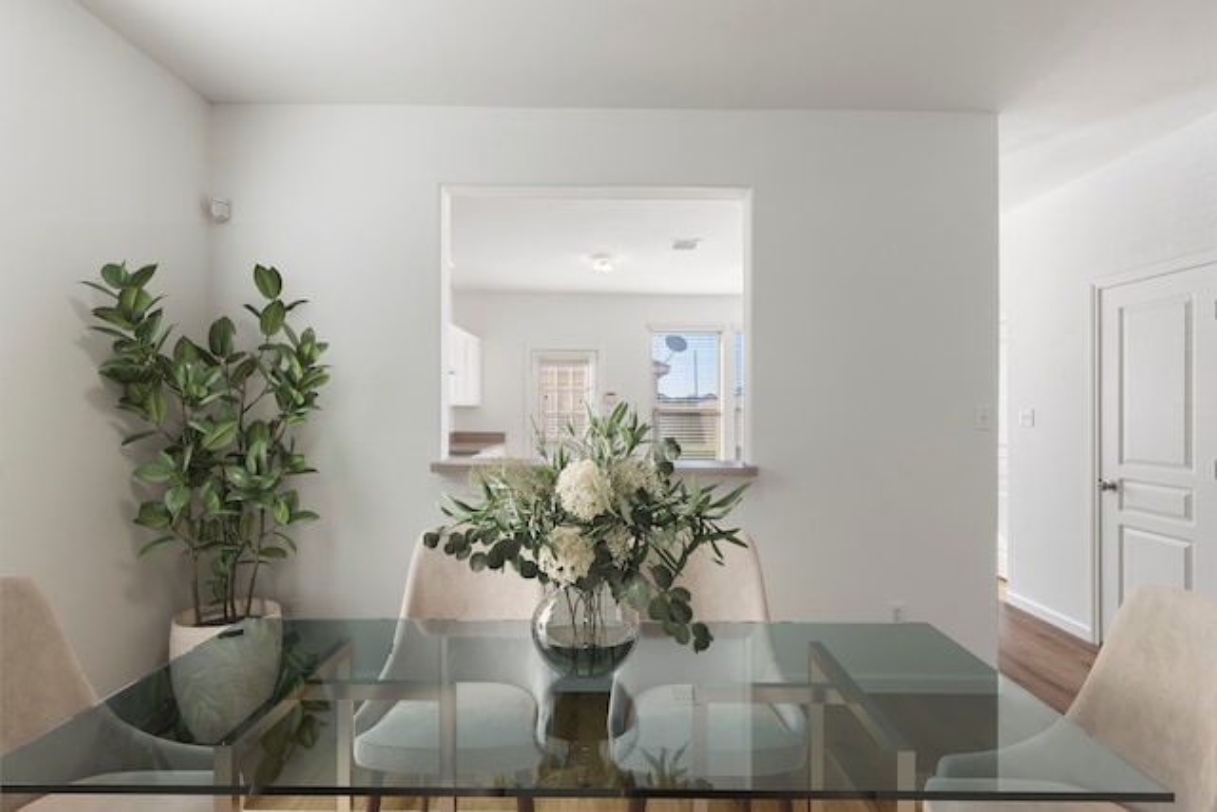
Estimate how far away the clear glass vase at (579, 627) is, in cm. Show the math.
Edge pixels: (530, 630), (640, 630)
True span ~ 22.7 cm
Span in the image = 640 - 530 = 110 px
Focal length ~ 760 px
Depth = focal length * true span / span in the image = 760 * 22.7 / 110 = 156.8 cm
